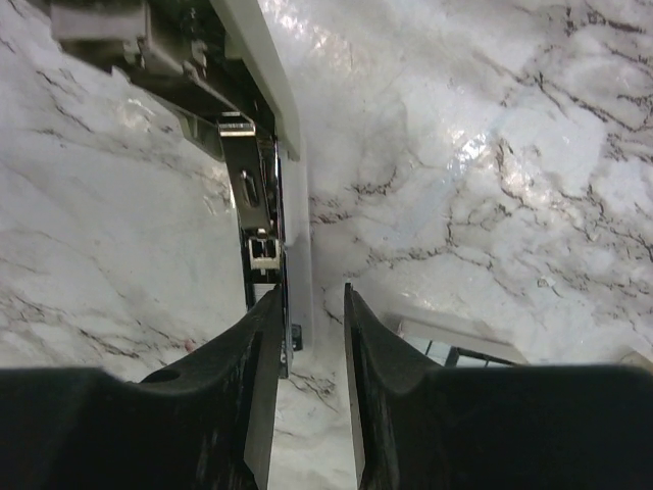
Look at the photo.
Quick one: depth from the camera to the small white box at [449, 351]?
17.1 centimetres.
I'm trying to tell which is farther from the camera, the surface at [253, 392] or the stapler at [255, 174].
The stapler at [255, 174].
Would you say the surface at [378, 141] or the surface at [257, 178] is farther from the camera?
The surface at [378, 141].
